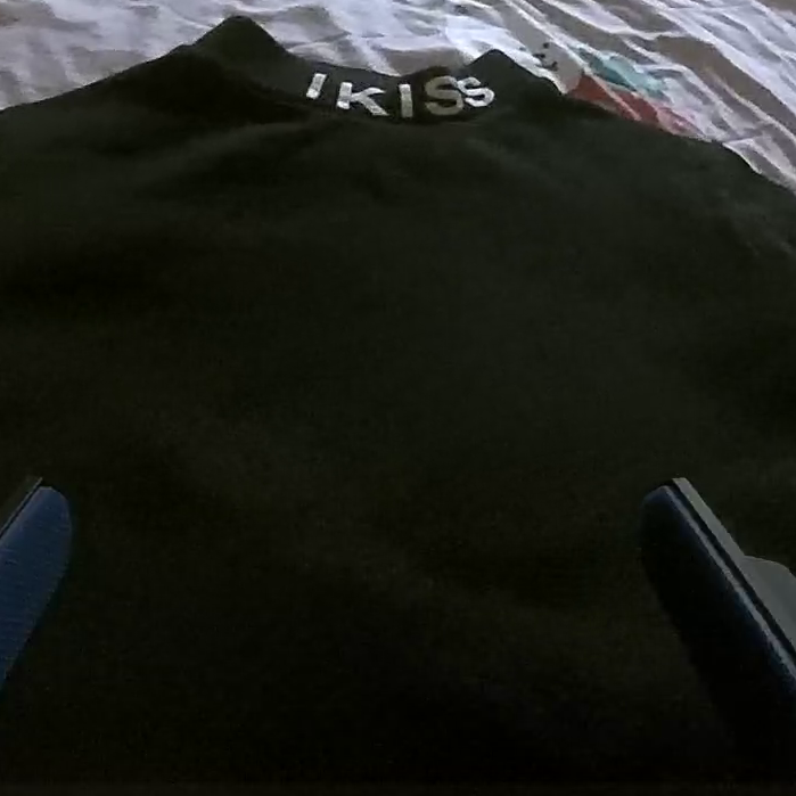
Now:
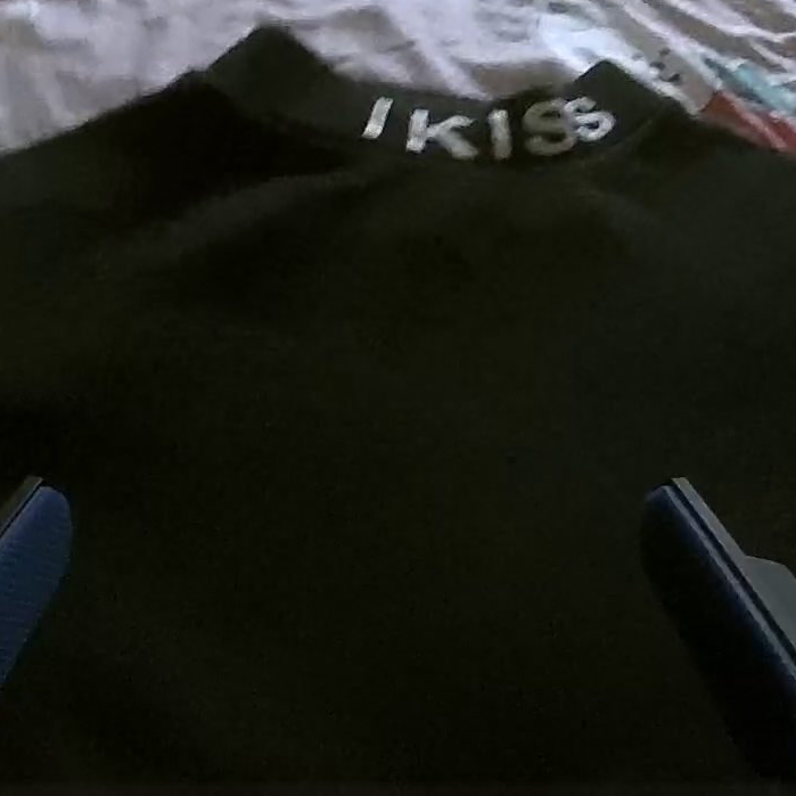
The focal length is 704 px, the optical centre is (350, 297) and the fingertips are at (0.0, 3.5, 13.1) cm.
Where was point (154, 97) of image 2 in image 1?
[149, 64]
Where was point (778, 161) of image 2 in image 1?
[634, 128]
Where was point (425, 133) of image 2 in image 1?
[350, 98]
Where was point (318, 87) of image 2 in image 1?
[275, 62]
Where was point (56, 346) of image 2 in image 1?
[79, 233]
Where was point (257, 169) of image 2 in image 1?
[229, 117]
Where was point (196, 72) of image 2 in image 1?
[183, 47]
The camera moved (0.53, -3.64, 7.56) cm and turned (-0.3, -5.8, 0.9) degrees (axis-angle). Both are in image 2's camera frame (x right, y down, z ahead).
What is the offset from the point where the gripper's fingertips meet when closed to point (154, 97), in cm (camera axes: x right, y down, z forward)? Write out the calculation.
In image 1: (149, 64)
Lens distortion: too large to triangulate
Estimated depth ≈ 21.3 cm
Right of the camera ≈ -6.3 cm
Down from the camera ≈ -6.4 cm
From the fingertips = (right, down, depth) - fingertips = (-6.3, -6.4, 21.3) - (0.0, 3.5, 13.1) = (-6.3, -9.9, 8.2) cm
Between the fingers? no
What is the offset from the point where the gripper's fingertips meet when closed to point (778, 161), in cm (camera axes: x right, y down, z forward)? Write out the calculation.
In image 1: (634, 128)
Lens distortion: too large to triangulate
Estimated depth ≈ 23.6 cm
Right of the camera ≈ 16.8 cm
Down from the camera ≈ -5.4 cm
From the fingertips = (right, down, depth) - fingertips = (16.8, -5.4, 23.6) - (0.0, 3.5, 13.1) = (16.8, -8.9, 10.5) cm
Between the fingers? no
